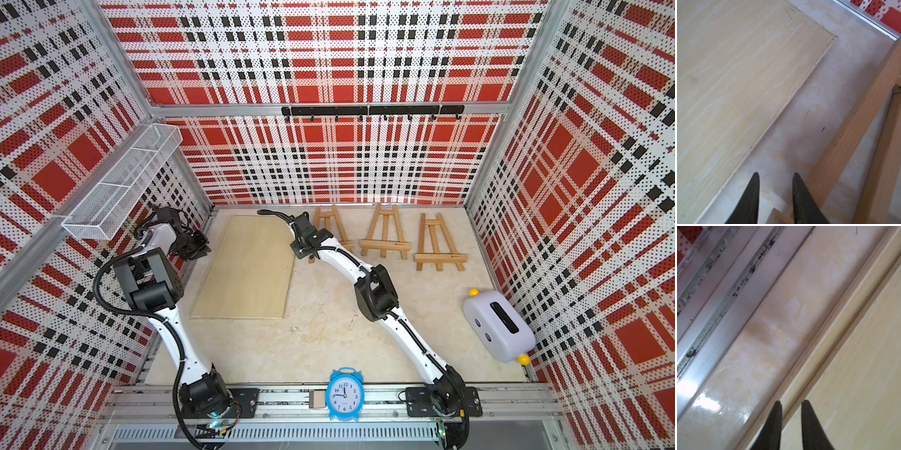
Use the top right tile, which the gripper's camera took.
### how far ahead along the gripper direction is the easel leg at column 864, row 120
A) 5 cm
B) 3 cm
A

### Does pointing the jaws straight at the easel leg at column 864, row 120 require an upward or a downward shift in the gripper camera image?
A) down
B) up
B

### What direction, left or right, puts the gripper in line with the easel leg at column 864, row 120?
A) left
B) right
B

